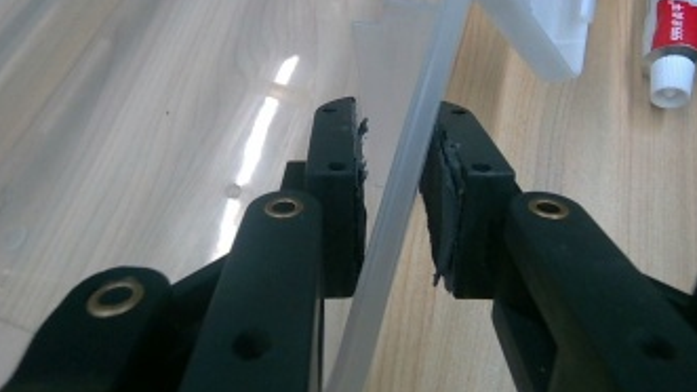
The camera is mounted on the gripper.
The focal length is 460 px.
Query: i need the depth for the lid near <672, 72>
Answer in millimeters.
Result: 176 mm
